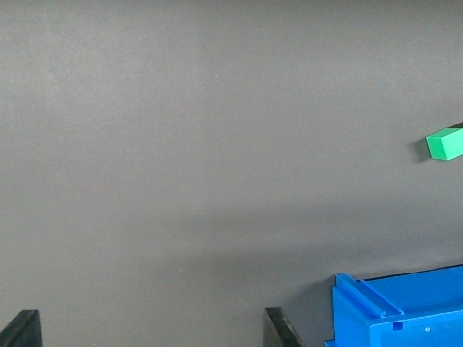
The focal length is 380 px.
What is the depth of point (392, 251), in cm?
60.4
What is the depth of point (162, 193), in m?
0.57
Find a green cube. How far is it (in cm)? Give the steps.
Position in the image: (447, 144)
Edge pixels: (443, 129), (452, 158)
Apparent size = sqrt((452 - 443)**2 + (158 - 129)**2) = 30 px
Actual size ~ 4.5 cm
Depth = focal length * actual size / apparent size = 380 * 4.5 / 30 = 57.0 cm
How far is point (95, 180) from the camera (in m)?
0.56
